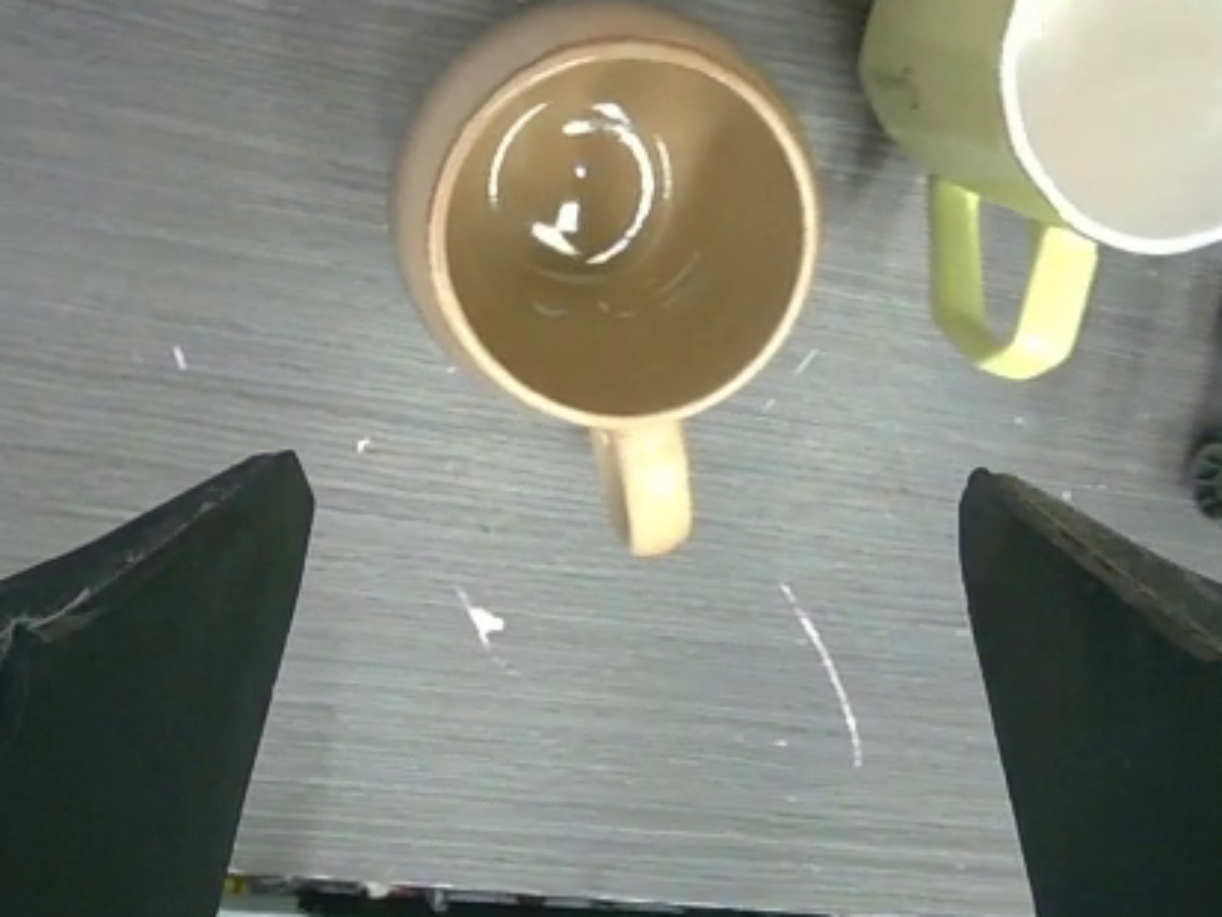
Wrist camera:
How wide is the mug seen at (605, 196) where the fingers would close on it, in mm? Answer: 85 millimetres.
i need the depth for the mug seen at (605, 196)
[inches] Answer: 12.7 inches.
